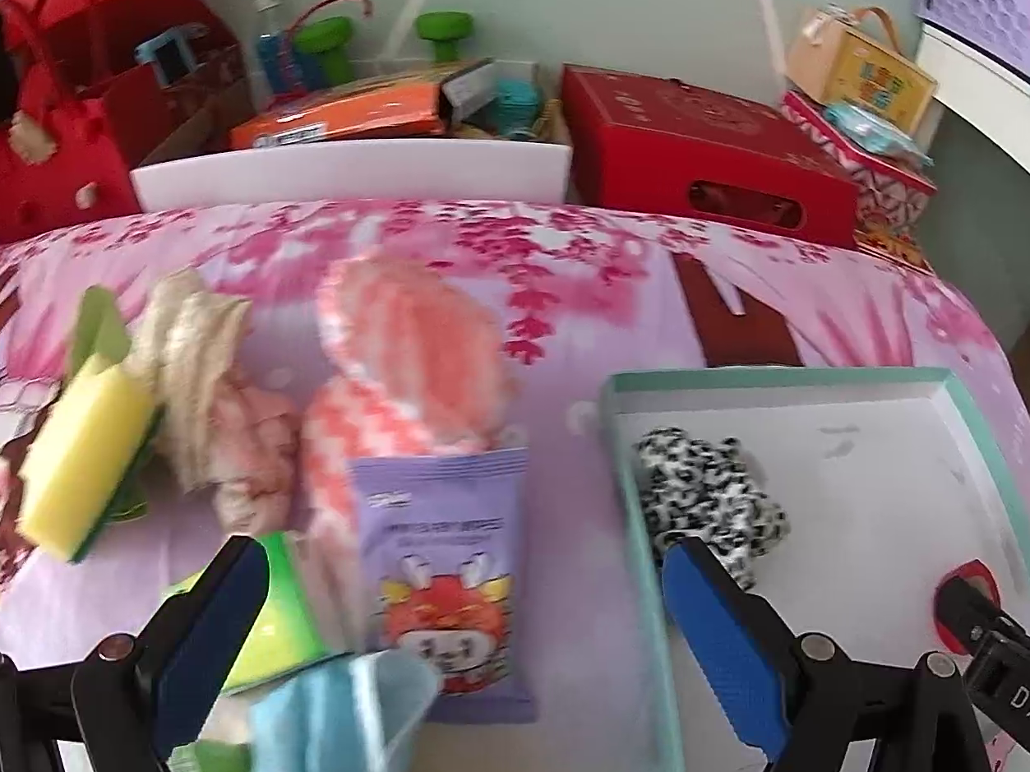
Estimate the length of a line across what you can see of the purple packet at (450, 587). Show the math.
Real size ≈ 5.2 cm
Endpoints: (372, 590), (519, 585)
Size in pixels = √((519 − 372)² + (590 − 585)²) = 147 px
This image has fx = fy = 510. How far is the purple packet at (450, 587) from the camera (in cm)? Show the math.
Distance from the camera = focal length × real size ÷ size in pixels = 510 × 5.2 ÷ 147 = 18.0 cm
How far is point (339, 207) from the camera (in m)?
0.38
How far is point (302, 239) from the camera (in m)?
0.34
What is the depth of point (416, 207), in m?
0.38
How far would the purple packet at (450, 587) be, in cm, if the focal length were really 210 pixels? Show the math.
Distance from the camera = focal length × real size ÷ size in pixels = 210 × 5.2 ÷ 147 = 7.4 cm
